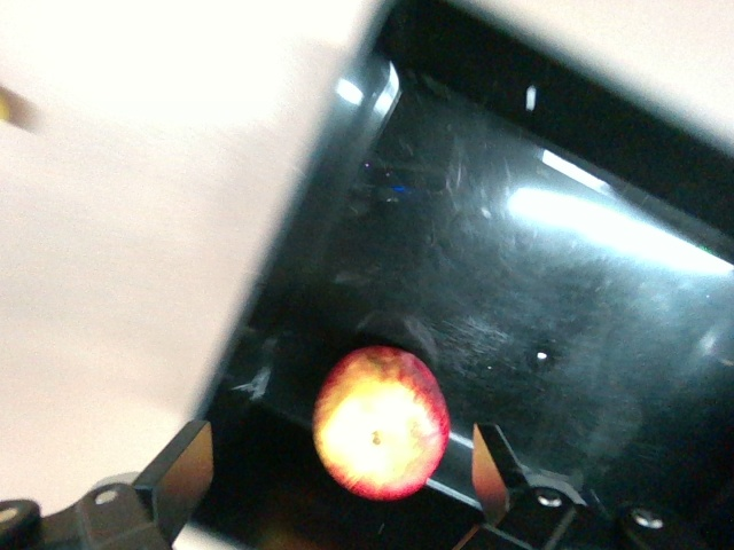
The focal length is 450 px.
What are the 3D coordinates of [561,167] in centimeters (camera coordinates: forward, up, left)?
(25.0, 6.4, -10.8)

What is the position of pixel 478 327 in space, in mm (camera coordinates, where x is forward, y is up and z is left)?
(274, -29, -67)

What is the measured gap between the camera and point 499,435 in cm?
14.0

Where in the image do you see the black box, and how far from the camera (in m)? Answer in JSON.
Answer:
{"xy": [549, 298], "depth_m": 0.267}

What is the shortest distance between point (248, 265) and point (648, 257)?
0.240 m

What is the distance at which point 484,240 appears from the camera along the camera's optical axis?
26.2 centimetres

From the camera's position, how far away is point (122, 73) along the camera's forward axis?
10.16 inches

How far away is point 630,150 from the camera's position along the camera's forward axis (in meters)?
0.206

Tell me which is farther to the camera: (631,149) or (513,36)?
(631,149)

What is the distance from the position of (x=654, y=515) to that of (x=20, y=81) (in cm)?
36.1

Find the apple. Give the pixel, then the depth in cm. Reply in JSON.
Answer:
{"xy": [381, 421], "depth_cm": 23.0}

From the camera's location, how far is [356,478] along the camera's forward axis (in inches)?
9.25

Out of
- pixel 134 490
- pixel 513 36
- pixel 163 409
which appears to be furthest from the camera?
pixel 163 409

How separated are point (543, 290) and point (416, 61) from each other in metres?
0.148

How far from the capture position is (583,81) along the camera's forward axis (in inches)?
6.68

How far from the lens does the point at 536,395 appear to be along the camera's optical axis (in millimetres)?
282

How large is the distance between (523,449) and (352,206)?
19.3 cm

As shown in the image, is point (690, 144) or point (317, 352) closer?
point (690, 144)

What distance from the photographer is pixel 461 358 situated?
280 millimetres
